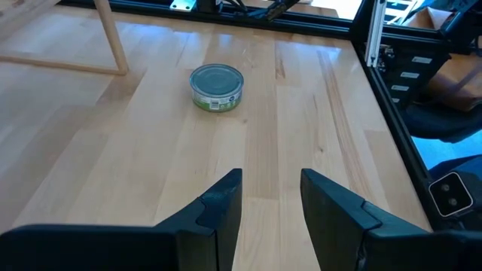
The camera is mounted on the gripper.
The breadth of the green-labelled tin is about 8cm.
